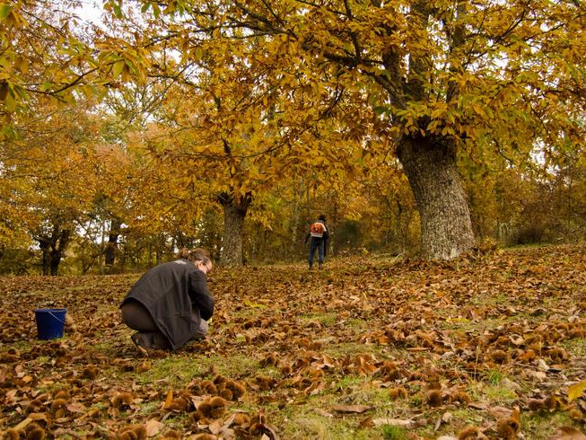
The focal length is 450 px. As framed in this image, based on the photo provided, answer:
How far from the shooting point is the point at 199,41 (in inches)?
334

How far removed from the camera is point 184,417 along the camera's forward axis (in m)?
3.07

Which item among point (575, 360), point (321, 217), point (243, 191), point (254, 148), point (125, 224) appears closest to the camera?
point (575, 360)

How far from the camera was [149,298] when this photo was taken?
4965mm

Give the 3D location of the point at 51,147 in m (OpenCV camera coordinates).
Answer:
(-7.78, -2.33, 14.49)

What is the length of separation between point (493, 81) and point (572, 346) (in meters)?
5.09

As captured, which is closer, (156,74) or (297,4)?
(297,4)

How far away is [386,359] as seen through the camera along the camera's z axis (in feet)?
13.0

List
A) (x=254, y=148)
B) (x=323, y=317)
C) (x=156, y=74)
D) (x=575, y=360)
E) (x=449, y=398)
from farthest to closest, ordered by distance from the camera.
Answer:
(x=156, y=74)
(x=254, y=148)
(x=323, y=317)
(x=575, y=360)
(x=449, y=398)

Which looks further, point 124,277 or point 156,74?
point 124,277

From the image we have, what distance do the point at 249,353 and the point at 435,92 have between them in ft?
24.6

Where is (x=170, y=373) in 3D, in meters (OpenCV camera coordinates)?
(-1.16, 1.45, 4.26)

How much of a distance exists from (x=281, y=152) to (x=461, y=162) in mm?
5979

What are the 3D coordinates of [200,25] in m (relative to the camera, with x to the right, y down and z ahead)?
(-2.01, -4.23, 9.79)

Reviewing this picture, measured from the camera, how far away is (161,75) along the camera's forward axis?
10.6m

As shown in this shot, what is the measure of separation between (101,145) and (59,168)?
1170 centimetres

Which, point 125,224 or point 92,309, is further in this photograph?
point 125,224

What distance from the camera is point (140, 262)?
38029mm

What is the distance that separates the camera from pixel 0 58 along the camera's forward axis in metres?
3.37

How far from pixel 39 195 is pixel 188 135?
6.91m

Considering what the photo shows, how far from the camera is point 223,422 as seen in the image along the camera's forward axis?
9.31ft

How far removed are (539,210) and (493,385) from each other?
24.7 metres

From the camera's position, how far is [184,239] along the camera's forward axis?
121 ft
